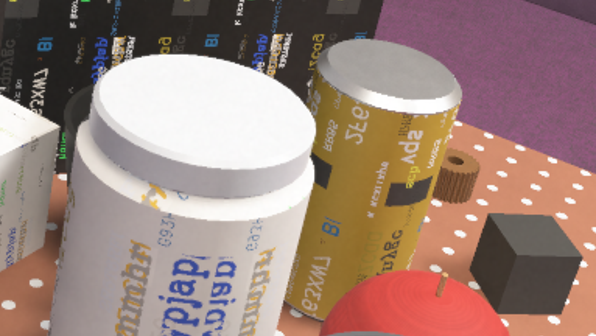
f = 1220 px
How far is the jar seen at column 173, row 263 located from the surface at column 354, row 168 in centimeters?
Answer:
About 14.3 cm.
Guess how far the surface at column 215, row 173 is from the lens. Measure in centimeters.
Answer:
About 39.9 cm.
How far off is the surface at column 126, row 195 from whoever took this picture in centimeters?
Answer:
About 40.6 cm.
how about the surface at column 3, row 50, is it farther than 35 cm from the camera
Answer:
Yes.
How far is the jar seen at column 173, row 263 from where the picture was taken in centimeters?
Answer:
About 41.2 cm.
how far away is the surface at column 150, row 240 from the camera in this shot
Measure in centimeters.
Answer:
About 40.9 cm.
